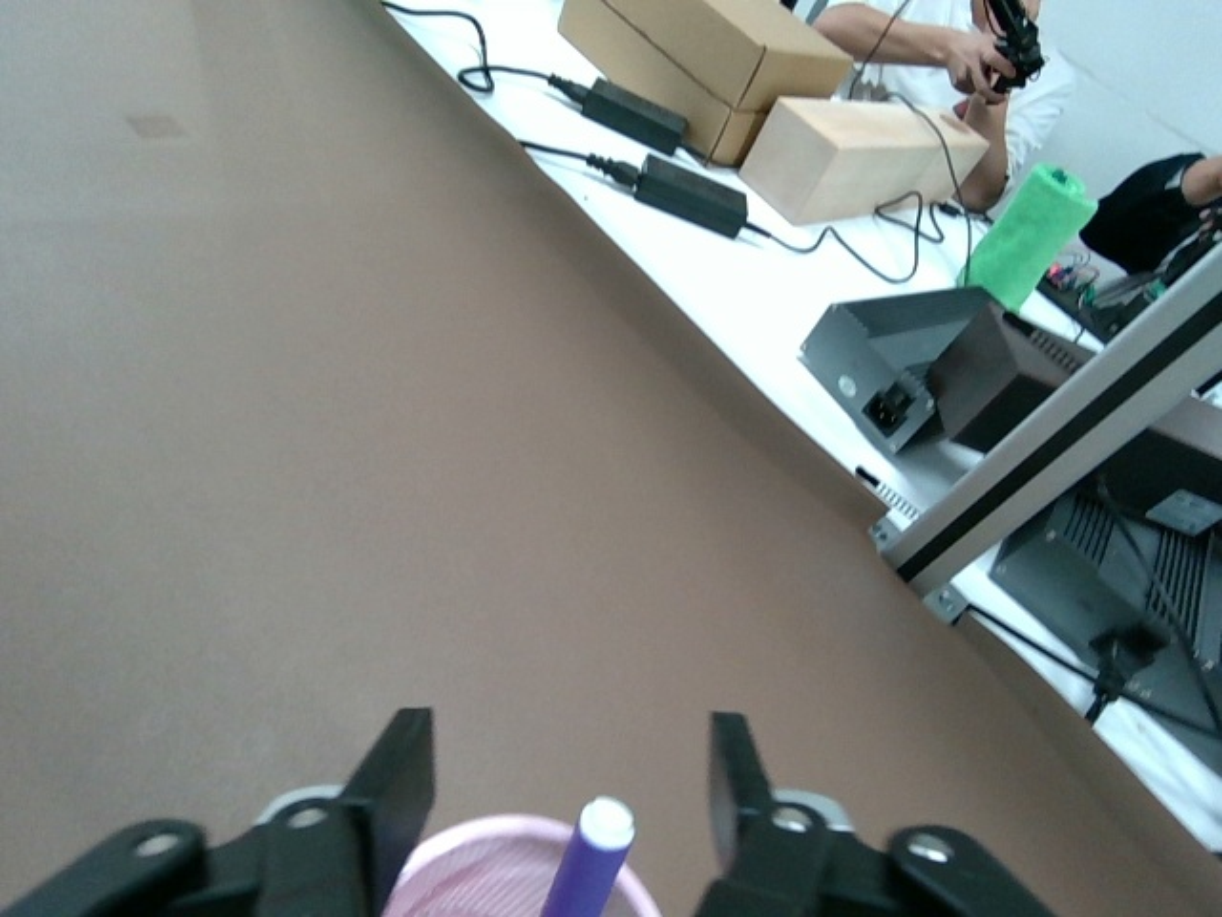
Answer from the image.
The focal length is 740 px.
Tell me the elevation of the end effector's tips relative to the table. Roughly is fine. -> 147 millimetres
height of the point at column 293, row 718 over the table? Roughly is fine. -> 0 millimetres
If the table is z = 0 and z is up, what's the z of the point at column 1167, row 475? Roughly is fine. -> 87 millimetres
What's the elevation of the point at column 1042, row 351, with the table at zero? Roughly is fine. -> 120 millimetres
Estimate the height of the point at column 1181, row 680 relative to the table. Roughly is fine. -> 23 millimetres
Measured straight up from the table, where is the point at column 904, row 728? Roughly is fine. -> 0 millimetres
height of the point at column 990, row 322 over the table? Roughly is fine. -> 114 millimetres
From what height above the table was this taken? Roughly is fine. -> 303 millimetres
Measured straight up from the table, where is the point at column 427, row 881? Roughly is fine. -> 71 millimetres
